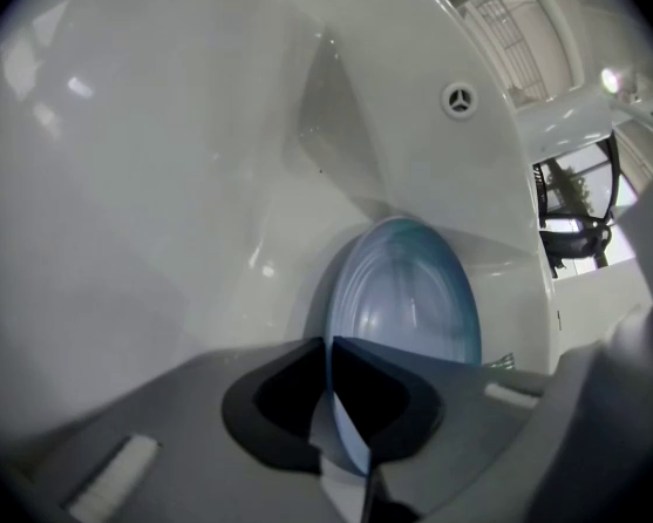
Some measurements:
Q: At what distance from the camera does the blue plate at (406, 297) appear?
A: The depth is 16.2 cm.
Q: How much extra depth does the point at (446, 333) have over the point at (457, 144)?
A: Around 8.5 cm deeper.
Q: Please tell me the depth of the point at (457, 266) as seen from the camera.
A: It's roughly 20.1 cm from the lens.
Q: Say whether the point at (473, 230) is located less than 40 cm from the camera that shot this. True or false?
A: true
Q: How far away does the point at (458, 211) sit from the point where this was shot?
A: 15.9 cm.
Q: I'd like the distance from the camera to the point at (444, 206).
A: The depth is 15.8 cm.
